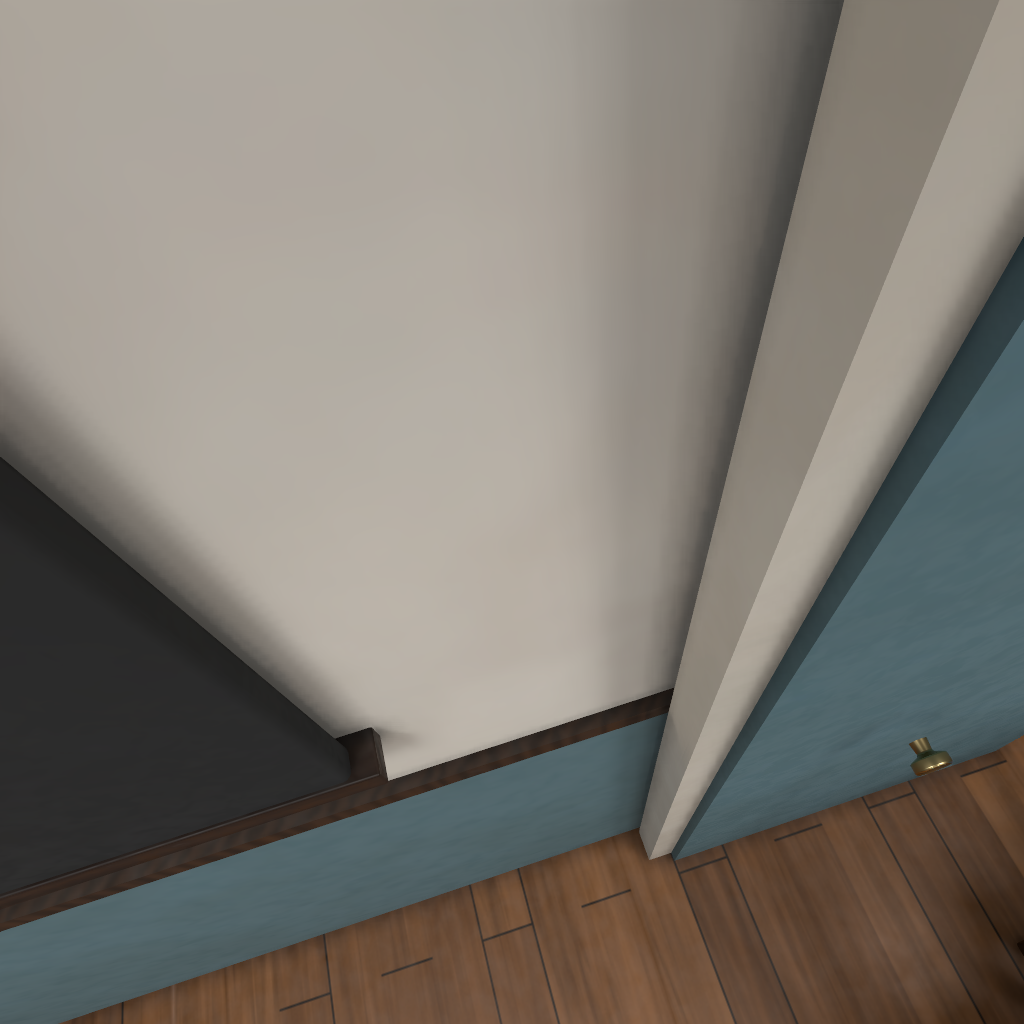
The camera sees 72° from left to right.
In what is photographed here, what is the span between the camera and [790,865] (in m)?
1.77

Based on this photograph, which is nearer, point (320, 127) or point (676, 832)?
point (320, 127)

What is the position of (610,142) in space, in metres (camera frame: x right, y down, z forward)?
(0.043, -0.163, 0.311)

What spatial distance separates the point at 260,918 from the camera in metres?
1.41

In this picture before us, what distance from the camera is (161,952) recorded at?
1.40 metres

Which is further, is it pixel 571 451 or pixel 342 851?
pixel 342 851

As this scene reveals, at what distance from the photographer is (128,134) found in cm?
25.6

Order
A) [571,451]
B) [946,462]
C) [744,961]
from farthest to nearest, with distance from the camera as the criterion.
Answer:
[744,961] → [571,451] → [946,462]

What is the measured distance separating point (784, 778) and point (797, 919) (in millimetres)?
793

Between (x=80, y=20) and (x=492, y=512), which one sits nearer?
(x=80, y=20)

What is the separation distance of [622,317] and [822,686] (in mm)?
508

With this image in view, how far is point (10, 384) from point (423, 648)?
42.0cm

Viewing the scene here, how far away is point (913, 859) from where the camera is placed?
1751 mm

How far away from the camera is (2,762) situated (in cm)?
50.9

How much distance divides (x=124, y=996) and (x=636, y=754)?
1.48 m

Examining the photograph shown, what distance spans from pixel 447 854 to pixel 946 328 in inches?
54.32

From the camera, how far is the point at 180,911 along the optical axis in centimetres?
116.5

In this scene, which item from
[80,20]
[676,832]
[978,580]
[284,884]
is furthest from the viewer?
[676,832]

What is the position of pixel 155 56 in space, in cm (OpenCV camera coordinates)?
(-12.1, -15.5, 24.0)

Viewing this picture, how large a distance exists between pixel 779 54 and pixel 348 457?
29.6 cm

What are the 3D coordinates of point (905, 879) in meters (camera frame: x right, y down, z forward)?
(0.964, 0.900, 1.730)

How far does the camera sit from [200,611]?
51.5cm

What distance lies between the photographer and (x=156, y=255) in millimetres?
295
